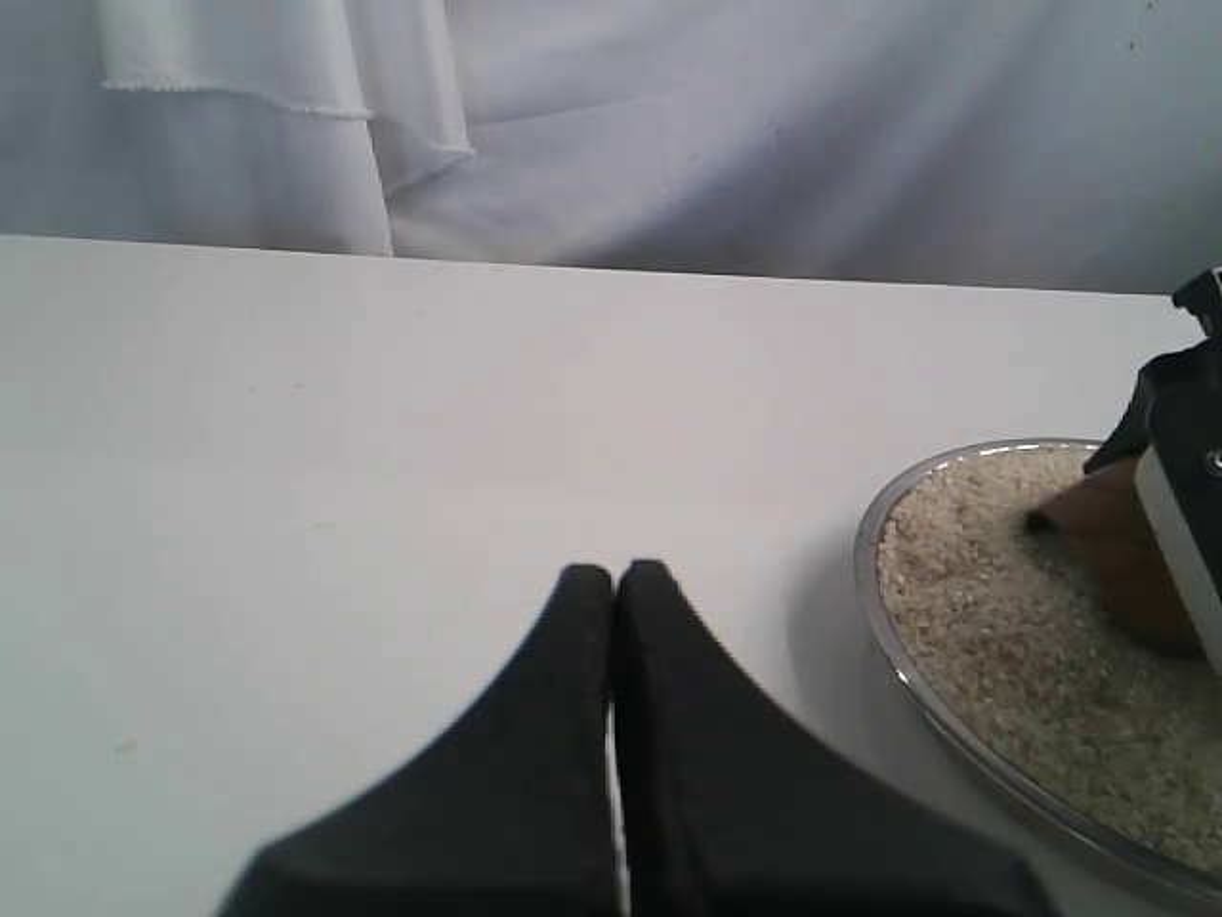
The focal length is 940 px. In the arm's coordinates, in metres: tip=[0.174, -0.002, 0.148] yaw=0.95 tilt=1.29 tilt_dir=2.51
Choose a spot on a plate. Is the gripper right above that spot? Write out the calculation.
Plate: pixel (873, 574)
Where the gripper would land: below the picture
Offset right in the picture ≈ 0.102 m
Offset up in the picture ≈ 0.168 m
Picture right, in the arm's axes = (cos(yaw), sin(yaw)) = (cos(0.95), sin(0.95)) = (0.582, 0.813)
Picture up, in the arm's axes = (-sin(yaw), cos(yaw)) = (-0.813, 0.582)
Move = offset right * picture right + offset up * picture up = 0.102 * (0.582, 0.813) + 0.168 * (-0.813, 0.582) = (-0.077, 0.181) m
Goal = tip + move = (0.174, -0.002) + (-0.077, 0.181) = (0.097, 0.179) m
Length of the move = sqrt((-0.077)^2 + 0.181^2) = 0.197 m
Lined up (within 0.02 m)? 0.197 >= 0.02, so no
